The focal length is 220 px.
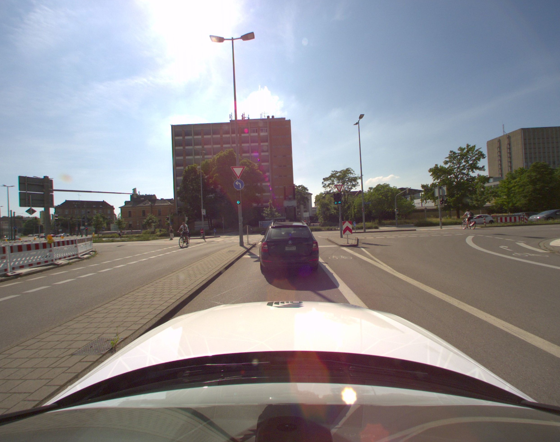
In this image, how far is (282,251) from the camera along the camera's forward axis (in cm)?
568

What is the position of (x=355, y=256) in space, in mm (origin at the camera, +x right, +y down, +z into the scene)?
(2978, 1380, 8648)

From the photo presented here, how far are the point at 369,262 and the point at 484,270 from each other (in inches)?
116

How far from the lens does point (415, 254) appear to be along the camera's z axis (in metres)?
8.66

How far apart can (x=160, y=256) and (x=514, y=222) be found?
3296 cm

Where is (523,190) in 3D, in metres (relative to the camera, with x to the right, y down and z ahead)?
(51.52, -6.42, 45.89)

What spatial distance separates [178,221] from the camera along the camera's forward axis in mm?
66268

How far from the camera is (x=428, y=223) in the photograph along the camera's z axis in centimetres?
3498

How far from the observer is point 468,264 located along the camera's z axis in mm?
6755

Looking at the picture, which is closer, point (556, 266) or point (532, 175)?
point (556, 266)

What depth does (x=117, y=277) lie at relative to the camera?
6.66 meters

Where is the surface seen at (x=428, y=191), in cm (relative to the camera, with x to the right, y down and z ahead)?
(3126, -612, 4581)

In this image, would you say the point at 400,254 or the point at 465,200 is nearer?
the point at 400,254

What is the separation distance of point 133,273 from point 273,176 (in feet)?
241

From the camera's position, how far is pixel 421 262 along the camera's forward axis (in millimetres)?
7322

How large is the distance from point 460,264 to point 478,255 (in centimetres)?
207

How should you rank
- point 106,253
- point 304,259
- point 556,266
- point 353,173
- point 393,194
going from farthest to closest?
point 353,173 → point 393,194 → point 106,253 → point 556,266 → point 304,259

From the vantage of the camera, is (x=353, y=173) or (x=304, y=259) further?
(x=353, y=173)

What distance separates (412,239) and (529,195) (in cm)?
5286

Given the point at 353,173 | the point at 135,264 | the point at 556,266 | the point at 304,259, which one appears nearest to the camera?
the point at 304,259

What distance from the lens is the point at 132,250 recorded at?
51.3ft

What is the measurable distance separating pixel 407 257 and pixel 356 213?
40157 mm

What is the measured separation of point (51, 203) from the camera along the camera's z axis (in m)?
18.6
